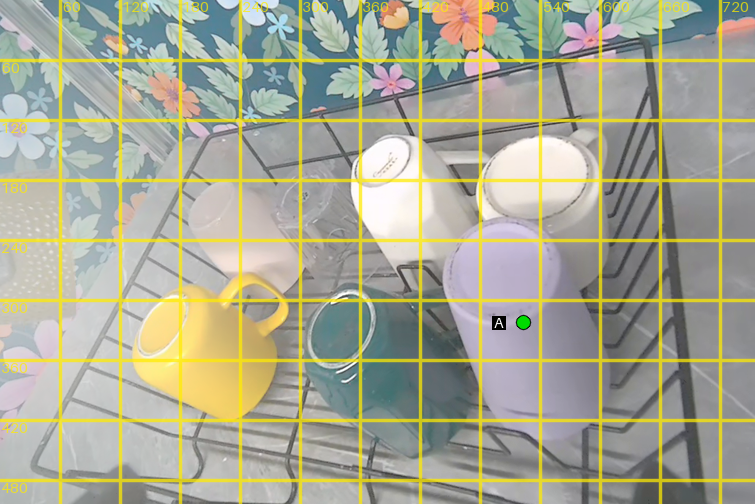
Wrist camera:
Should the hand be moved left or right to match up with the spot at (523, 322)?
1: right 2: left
1: right
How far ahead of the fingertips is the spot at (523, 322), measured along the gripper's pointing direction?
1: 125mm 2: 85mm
1: 125mm
